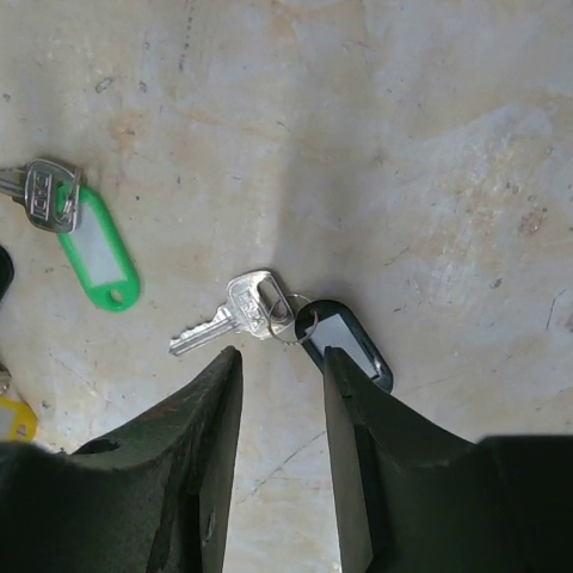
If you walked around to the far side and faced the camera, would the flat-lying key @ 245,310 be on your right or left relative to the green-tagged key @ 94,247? left
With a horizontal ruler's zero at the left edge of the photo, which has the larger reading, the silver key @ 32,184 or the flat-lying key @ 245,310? the flat-lying key
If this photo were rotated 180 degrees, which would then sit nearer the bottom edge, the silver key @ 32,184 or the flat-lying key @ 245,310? the silver key
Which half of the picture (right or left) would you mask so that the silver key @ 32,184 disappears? left
